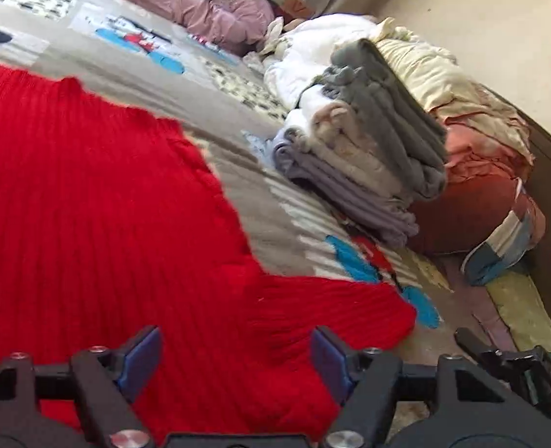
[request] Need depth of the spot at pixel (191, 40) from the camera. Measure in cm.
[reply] 102.6
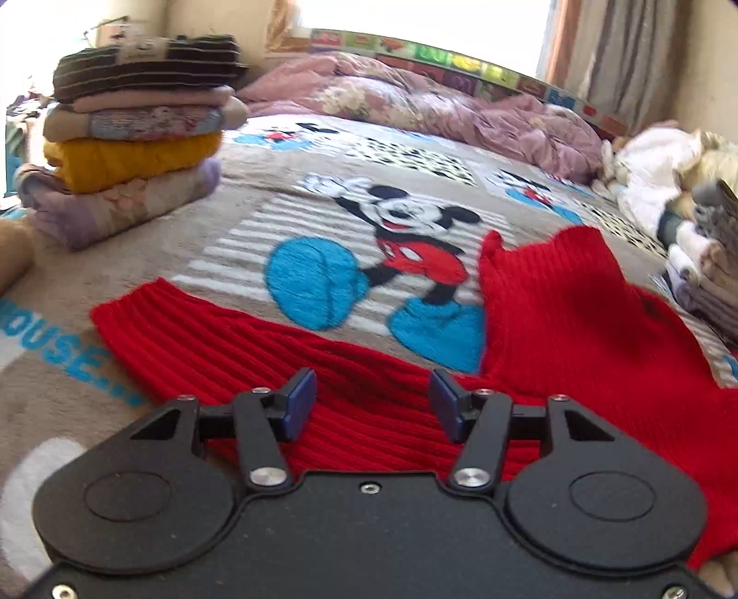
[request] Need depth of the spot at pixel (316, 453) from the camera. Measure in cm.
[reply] 13.4
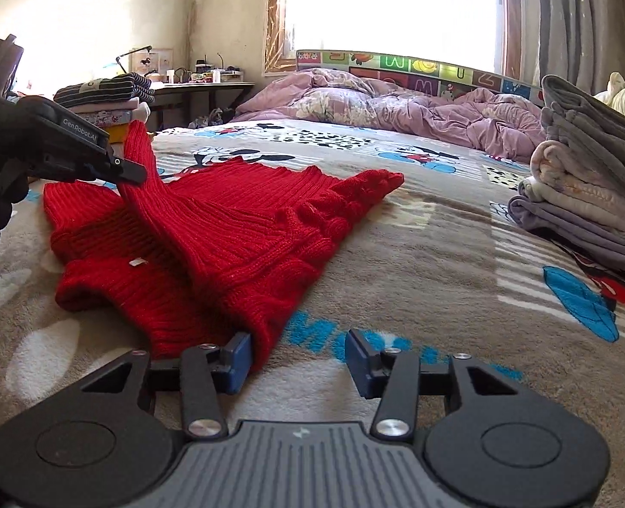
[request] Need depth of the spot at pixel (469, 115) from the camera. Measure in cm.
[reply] 129.0
